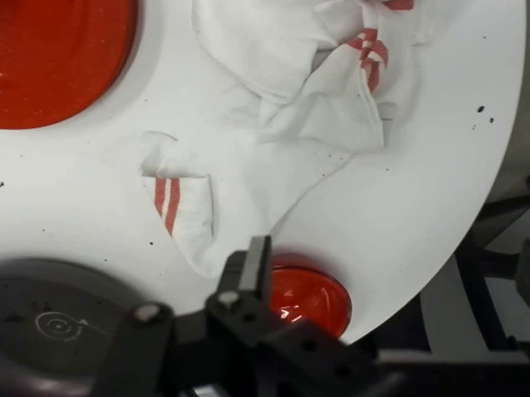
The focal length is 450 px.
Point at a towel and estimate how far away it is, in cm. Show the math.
Location: (311, 39)
Edge pixels: (225, 66), (415, 66)
Size in pixels = 415 - 225 = 190 px
Physical size ≈ 17.7 cm
Depth = focal length · physical size / size in pixels = 450 · 17.7 / 190 = 41.9 cm
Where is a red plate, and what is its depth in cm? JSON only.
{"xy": [21, 52], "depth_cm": 39.7}
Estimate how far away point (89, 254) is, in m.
0.54
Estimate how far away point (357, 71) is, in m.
0.42
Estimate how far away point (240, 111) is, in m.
0.44
